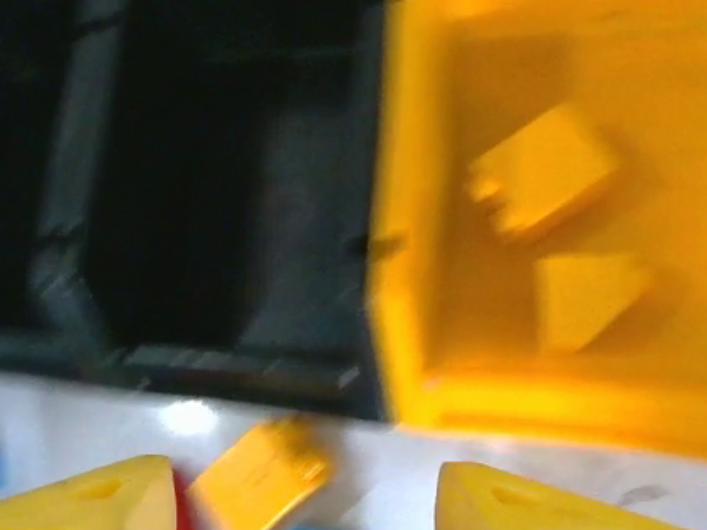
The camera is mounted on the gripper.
Is the closest approach of the TCP's axis to the black bins at [244, 202] within 3.4 cm? (Y/N)

N

Shift the hand to face the yellow bin at [706, 83]: how much over and up or down, in cm?

right 15.5 and up 2.0

How far should the end effector advance along its axis to be level with the black bins at [244, 202], in cm? Digits only.

22.0

